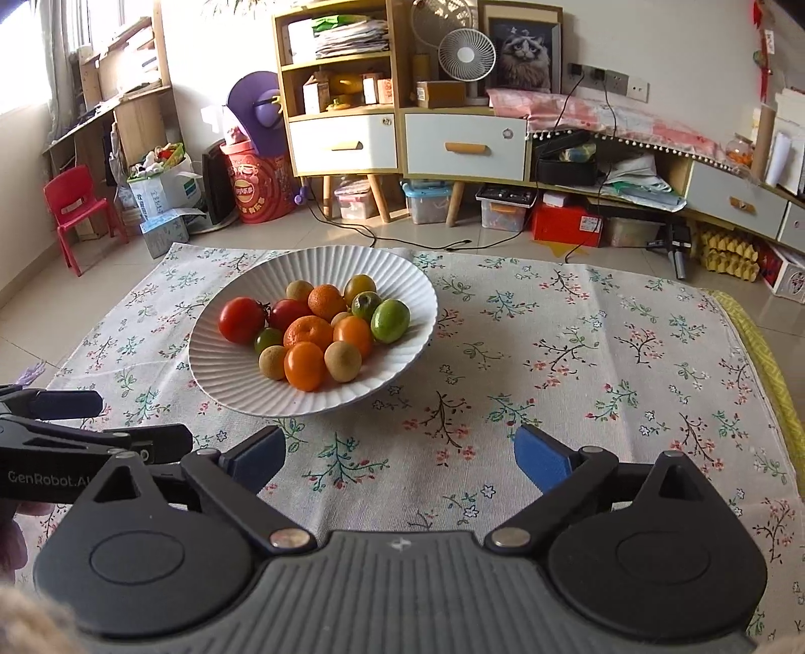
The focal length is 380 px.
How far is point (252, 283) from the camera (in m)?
0.35
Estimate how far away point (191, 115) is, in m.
1.35
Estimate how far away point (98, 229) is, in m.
1.61
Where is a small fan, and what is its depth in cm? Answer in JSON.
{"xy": [468, 55], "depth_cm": 89.4}
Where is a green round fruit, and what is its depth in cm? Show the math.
Position in the image: (392, 316)
Opposite edges: (376, 338), (403, 303)
Size in pixels = √((403 − 376)² + (338 − 303)²) = 44 px
Real size ≈ 3.3 cm
Distance = focal length × real size ÷ size in pixels = 380 × 3.3 ÷ 44 = 28.5 cm
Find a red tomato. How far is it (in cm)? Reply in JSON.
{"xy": [241, 319], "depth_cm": 28.8}
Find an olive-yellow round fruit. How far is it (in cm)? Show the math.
Position in the image: (342, 357)
Opposite edges: (337, 341), (350, 380)
Size in pixels = √((350 − 337)² + (380 − 341)²) = 41 px
Real size ≈ 2.8 cm
Distance = focal length × real size ÷ size in pixels = 380 × 2.8 ÷ 41 = 26.0 cm
